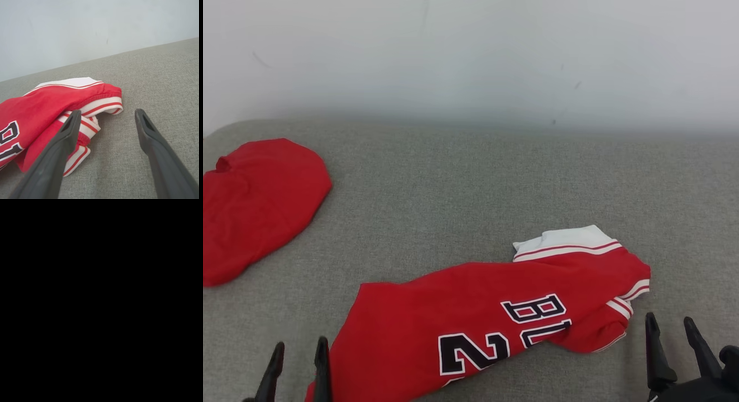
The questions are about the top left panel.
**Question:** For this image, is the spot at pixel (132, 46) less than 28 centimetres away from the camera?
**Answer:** No

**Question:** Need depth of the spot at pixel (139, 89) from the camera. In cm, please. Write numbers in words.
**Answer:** Twenty-one centimetres

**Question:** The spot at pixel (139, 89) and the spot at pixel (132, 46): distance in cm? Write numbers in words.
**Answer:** Thirty-five centimetres

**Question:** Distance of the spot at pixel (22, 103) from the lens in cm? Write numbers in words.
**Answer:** Eighteen centimetres

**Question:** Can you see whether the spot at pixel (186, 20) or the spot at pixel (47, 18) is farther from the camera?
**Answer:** The spot at pixel (47, 18)

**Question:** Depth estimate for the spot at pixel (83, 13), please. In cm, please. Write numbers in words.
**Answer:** Forty-six centimetres

